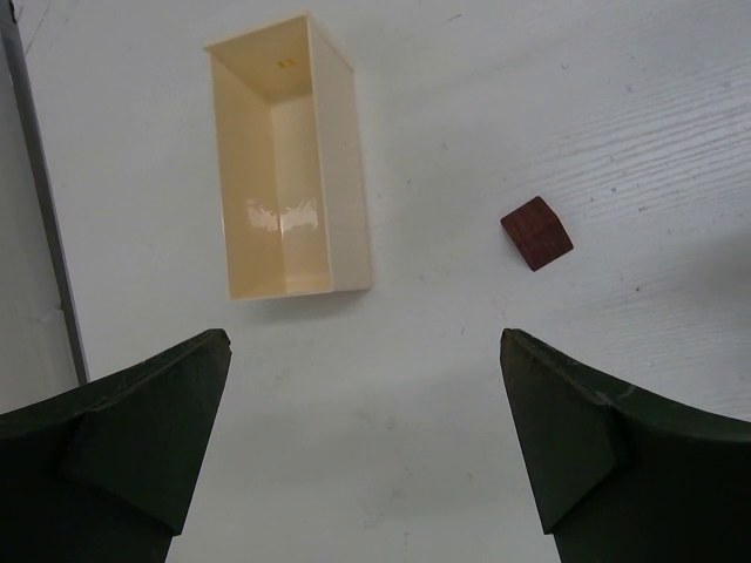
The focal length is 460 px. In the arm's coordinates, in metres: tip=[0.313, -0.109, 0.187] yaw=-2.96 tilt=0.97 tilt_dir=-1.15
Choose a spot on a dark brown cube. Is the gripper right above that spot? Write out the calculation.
Dark brown cube: at (535, 229)
Spot straight below the gripper: (453, 320)
Offset right in the image ≈ 0.054 m
Offset up in the image ≈ 0.057 m
Image right, in the arm's axes = (cos(yaw), sin(yaw)) = (cos(-2.96), sin(-2.96)) = (-0.984, -0.181)
Image up, in the arm's axes = (-sin(yaw), cos(yaw)) = (0.181, -0.984)
Move = offset right * image right + offset up * image up = 0.054 * (-0.984, -0.181) + 0.057 * (0.181, -0.984) = (-0.043, -0.066) m
Target = tip + move = (0.313, -0.109) + (-0.043, -0.066) = (0.270, -0.175) m
Distance to move = sqrt((-0.043)^2 + (-0.066)^2) = 0.079 m
Lined up (within 0.02 m)? 0.079 >= 0.02, so no
